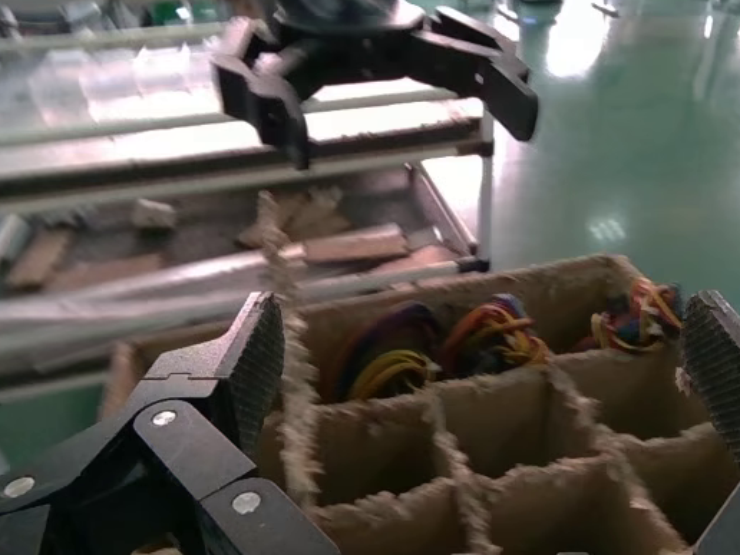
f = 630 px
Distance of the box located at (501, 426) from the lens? 17.5 inches
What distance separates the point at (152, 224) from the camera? 68.8 inches
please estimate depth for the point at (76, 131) 42.4 inches
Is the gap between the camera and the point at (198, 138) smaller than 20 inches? No
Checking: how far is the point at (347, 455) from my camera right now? 17.1 inches
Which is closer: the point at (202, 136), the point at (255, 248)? The point at (202, 136)
